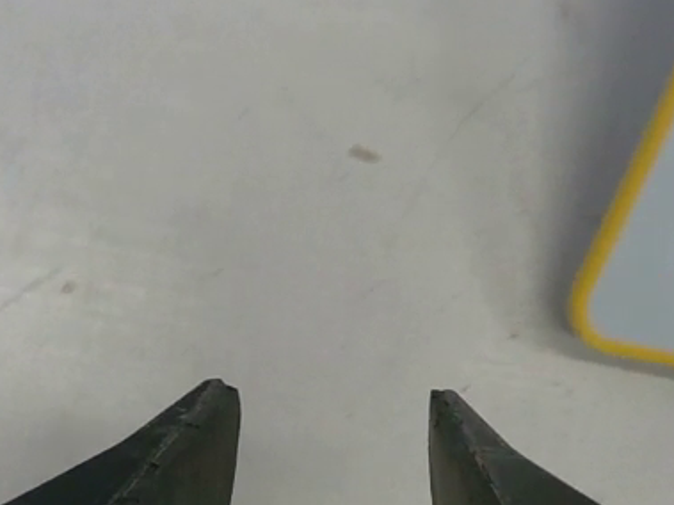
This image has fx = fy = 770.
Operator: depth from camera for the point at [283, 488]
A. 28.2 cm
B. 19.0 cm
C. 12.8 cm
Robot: A.
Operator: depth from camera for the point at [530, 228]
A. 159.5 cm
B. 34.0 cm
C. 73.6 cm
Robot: B.
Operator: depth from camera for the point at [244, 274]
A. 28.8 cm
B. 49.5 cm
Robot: A.
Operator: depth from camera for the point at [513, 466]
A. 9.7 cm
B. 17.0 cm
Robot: A.
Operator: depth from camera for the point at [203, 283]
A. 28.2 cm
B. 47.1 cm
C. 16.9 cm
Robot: A.
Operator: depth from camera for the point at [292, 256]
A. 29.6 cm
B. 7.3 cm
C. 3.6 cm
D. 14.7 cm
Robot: A.
